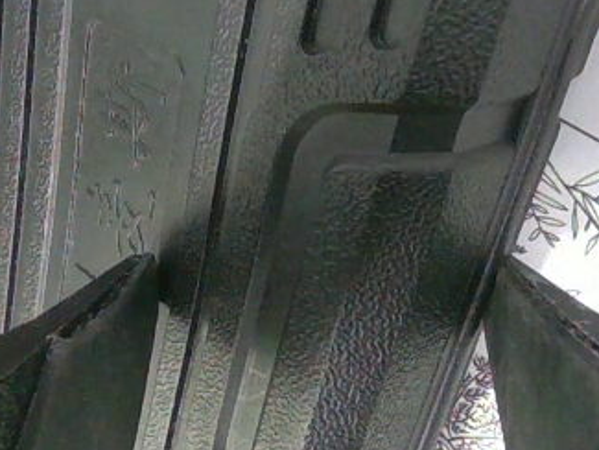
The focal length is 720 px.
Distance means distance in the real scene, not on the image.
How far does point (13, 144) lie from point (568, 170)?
0.125 m

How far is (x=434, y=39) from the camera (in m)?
0.098

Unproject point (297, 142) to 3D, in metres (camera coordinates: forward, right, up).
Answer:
(0.114, 0.000, 0.013)

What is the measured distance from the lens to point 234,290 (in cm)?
13.2

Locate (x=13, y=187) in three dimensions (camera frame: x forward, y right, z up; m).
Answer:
(0.172, -0.067, 0.009)

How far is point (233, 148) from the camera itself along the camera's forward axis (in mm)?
125

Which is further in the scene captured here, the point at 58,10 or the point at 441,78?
the point at 58,10

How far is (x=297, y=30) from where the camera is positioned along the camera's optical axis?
0.359ft

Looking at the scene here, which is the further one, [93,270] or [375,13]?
[93,270]

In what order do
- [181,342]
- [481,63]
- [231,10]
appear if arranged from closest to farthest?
1. [481,63]
2. [231,10]
3. [181,342]

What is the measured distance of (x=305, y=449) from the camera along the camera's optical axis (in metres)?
0.132

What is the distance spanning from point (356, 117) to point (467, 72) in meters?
0.018

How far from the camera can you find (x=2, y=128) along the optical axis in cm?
16.7

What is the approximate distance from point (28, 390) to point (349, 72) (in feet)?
0.198

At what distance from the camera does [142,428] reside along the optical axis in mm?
159

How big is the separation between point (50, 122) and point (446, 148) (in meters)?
0.092

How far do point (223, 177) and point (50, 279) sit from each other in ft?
0.217

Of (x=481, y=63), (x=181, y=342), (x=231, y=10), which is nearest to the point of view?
(x=481, y=63)

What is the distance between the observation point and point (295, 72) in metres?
0.112

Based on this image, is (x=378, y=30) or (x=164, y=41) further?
(x=164, y=41)

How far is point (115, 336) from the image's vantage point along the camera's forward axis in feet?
0.376

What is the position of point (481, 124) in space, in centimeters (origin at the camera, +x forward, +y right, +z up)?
(10.5, 2.7, 1.5)

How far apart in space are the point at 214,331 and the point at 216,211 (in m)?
0.023
